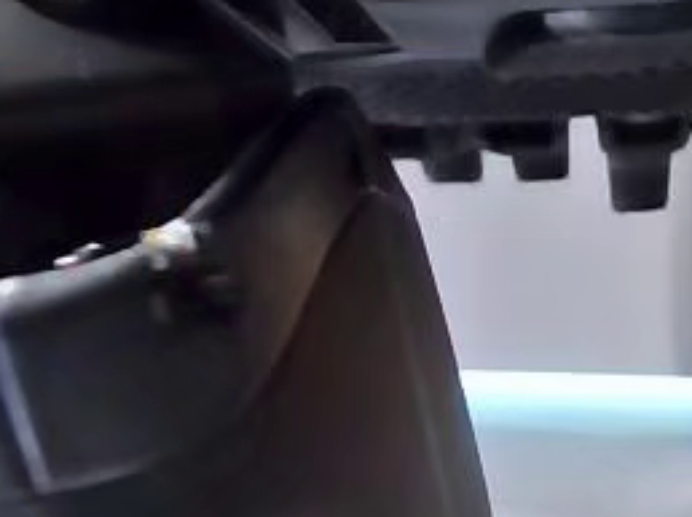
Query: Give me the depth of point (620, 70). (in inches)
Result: Close to 2.6 in.
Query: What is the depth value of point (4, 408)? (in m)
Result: Roughly 0.064 m from the viewpoint.
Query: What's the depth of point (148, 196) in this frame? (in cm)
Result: Point (148, 196) sits about 6.5 cm away.
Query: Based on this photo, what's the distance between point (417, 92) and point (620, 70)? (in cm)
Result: Just about 2.0 cm.
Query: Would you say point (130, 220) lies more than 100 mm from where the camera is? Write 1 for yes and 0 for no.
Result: 0
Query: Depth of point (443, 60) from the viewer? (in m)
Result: It's 0.071 m away.
